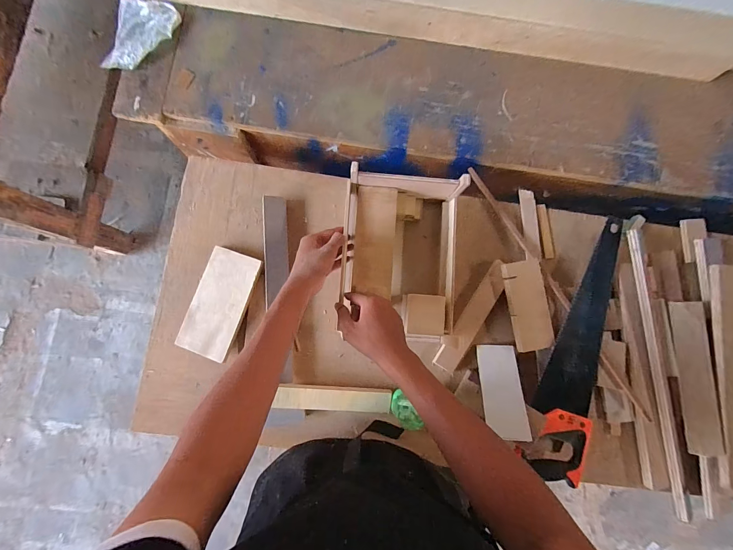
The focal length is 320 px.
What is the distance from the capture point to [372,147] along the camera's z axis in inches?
25.43

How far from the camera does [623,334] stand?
0.623 metres

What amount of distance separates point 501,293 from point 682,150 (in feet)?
1.713

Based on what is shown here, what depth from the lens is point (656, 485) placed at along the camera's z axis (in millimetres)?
593

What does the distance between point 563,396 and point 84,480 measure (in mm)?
1750

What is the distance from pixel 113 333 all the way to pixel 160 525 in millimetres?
1418

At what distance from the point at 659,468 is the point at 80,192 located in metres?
1.736

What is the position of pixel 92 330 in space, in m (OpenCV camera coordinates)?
(-1.114, 0.227, 1.299)

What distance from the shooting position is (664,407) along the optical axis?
60.3cm

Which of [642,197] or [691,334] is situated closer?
[691,334]

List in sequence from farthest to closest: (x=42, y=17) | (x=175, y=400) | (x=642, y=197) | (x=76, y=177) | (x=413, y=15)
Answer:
(x=42, y=17), (x=76, y=177), (x=642, y=197), (x=413, y=15), (x=175, y=400)

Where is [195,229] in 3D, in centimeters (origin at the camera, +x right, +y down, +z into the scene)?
(-33.0, -8.8, 61.6)

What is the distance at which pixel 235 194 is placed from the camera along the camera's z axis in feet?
2.066

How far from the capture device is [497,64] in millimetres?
677

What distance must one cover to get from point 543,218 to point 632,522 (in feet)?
5.087

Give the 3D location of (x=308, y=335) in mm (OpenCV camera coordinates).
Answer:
(-111, 115, 610)

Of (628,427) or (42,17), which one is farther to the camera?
(42,17)

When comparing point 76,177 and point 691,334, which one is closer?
point 691,334

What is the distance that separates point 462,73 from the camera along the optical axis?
674mm

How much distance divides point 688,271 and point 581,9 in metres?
0.555

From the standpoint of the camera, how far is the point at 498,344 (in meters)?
0.620

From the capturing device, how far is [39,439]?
4.154 feet

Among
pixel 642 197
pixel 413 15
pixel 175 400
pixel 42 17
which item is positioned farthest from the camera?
pixel 42 17
